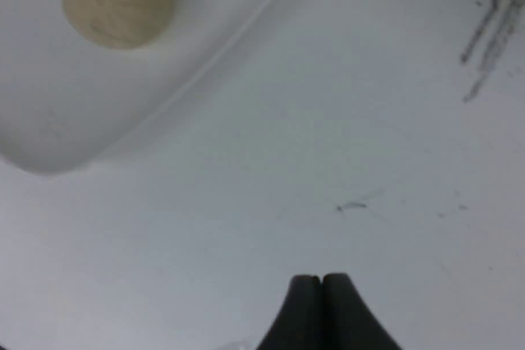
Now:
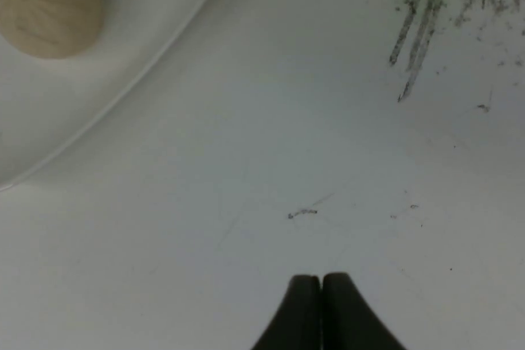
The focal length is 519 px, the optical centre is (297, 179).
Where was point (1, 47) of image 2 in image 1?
[72, 29]
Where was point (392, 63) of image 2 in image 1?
[463, 61]
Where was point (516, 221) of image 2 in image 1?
out of view
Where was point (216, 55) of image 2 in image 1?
[284, 46]
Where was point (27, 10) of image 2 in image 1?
[101, 10]
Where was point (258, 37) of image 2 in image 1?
[327, 28]
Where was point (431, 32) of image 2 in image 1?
[510, 31]
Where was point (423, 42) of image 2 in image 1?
[500, 41]
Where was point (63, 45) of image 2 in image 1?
[136, 41]
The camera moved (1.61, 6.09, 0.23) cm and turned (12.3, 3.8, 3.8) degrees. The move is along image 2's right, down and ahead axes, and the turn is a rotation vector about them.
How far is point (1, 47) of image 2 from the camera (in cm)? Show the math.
In image 1: (72, 29)
Lens distortion: small
Corrected for the turn = (72, 29) rotated by (-12.3, -3.8, -3.8) degrees = (33, 158)
Shift in y = 158 - 47 = 111 px
Pixels from centre = 158 - 179 = -21 px
Depth = (focal length * move down - pixels from centre * move ahead) / shift = (519 * 6.09 - (-21) * 0.23) / 111 = (3160.71 - (-4.83)) / 111 = 3165.54 / 111 = 28.5 cm
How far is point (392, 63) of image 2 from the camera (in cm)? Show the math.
In image 1: (463, 61)
Lens distortion: small
Corrected for the turn = (463, 61) rotated by (-12.3, -3.8, -3.8) degrees = (418, 166)
Shift in y = 166 - 63 = 103 px
Pixels from centre = 166 - 179 = -13 px
Depth = (focal length * move down - pixels from centre * move ahead) / shift = (519 * 6.09 - (-13) * 0.23) / 103 = (3160.71 - (-2.99)) / 103 = 3163.7 / 103 = 30.7 cm
